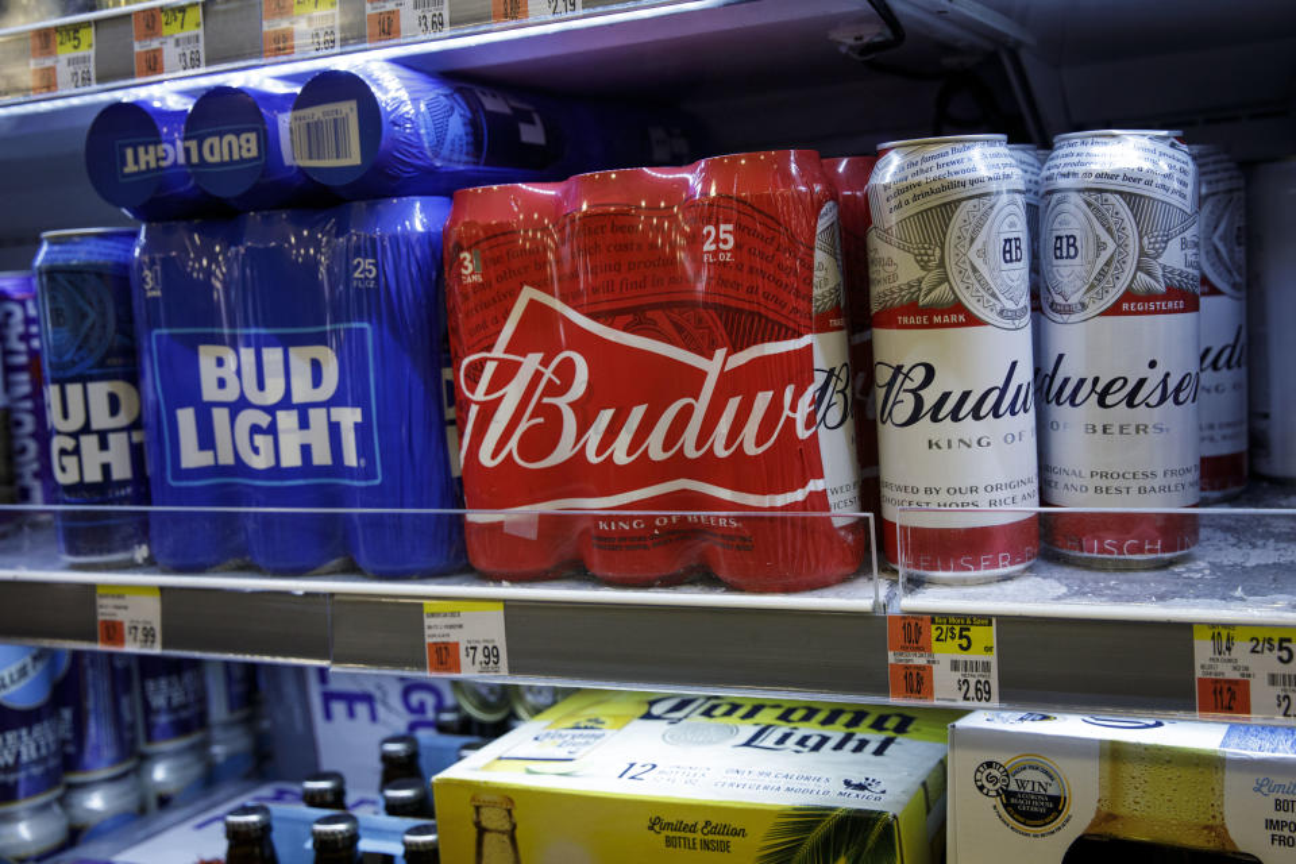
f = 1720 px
How long is the budweiser tall can at (953, 354) in mm? A rough figure will do. Tell me briefly. Answer: around 204 millimetres
How far is the blue and white can at (93, 393) from the red budweiser pack at (656, 377) in mm? A rough figure will do. Tell me briefly. Answer: It comes to 365 millimetres.
Measure the blue bud light can at (169, 420) for me, longest side. Give it in mm. A rough figure will do. Tell me briefly. Answer: It's 195 millimetres long.
I'm about to grab the budweiser tall can at (953, 354). How wide is it in mm? A rough figure will do. Tell me briefly. Answer: About 72 millimetres across.
